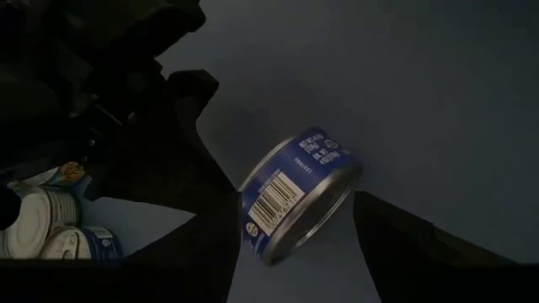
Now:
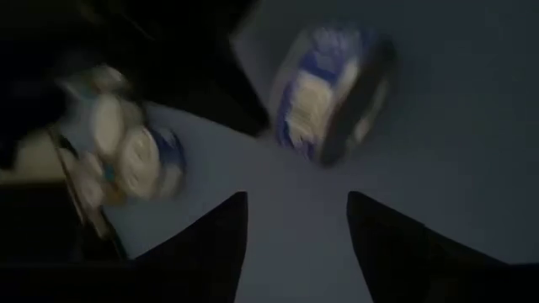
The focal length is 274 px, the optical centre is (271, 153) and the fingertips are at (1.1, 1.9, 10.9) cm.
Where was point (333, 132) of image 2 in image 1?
[292, 231]
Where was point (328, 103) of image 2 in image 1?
[296, 202]
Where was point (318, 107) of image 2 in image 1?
[287, 206]
